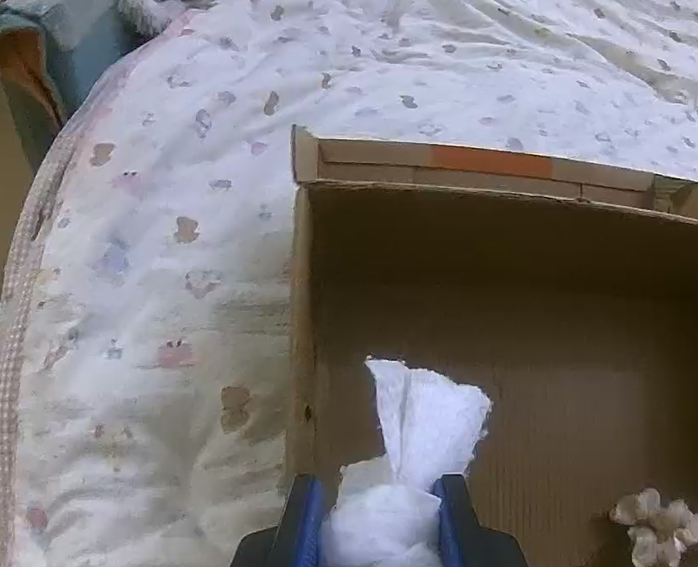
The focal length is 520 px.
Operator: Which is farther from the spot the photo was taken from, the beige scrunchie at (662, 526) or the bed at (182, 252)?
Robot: the bed
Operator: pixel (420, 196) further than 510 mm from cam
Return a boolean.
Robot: false
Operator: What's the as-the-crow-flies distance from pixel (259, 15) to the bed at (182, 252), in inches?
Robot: approx. 19.8 in
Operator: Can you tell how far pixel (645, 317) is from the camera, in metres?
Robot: approx. 0.302 m
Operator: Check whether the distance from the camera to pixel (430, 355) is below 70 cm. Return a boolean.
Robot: true
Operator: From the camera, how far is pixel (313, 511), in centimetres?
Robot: approx. 10.1 cm
